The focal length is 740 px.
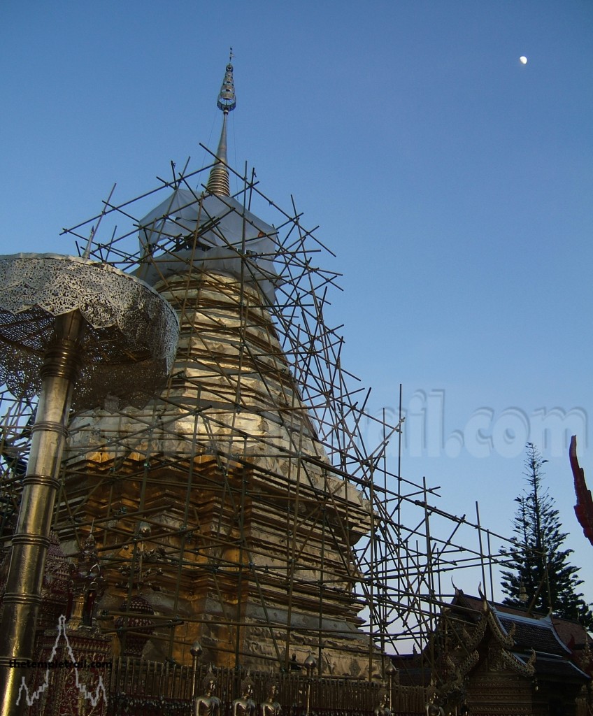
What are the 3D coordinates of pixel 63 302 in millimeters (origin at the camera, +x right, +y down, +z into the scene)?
(-1723, -412, 5500)

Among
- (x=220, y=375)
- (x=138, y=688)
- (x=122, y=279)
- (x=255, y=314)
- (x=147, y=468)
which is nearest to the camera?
(x=122, y=279)

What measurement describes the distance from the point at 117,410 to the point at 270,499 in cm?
323

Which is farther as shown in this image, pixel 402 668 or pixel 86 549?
pixel 402 668

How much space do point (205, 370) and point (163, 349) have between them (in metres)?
7.16

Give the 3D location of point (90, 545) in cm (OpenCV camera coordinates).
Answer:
(-218, 199, 786)

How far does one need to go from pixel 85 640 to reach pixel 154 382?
2397mm

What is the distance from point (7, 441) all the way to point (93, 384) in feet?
20.2

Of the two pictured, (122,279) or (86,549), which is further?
(86,549)

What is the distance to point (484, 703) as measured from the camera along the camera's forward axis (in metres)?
10.8

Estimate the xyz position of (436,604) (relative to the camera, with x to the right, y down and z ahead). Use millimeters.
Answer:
(2390, 4222, 12711)

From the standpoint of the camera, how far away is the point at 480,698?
10.9 m

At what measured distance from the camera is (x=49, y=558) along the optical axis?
7.16m

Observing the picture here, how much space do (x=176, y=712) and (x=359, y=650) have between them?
5481mm

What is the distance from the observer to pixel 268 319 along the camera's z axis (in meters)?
16.5

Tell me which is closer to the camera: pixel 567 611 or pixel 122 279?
pixel 122 279

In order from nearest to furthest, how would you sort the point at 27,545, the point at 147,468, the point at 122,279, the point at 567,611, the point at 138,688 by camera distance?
the point at 27,545, the point at 122,279, the point at 138,688, the point at 147,468, the point at 567,611

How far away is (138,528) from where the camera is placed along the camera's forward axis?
10.6m

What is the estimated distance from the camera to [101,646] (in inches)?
239

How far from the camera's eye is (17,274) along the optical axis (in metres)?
5.67

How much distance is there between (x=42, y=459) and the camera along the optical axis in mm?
4961

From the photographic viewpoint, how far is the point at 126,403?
7.79 m

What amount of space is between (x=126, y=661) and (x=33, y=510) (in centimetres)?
354
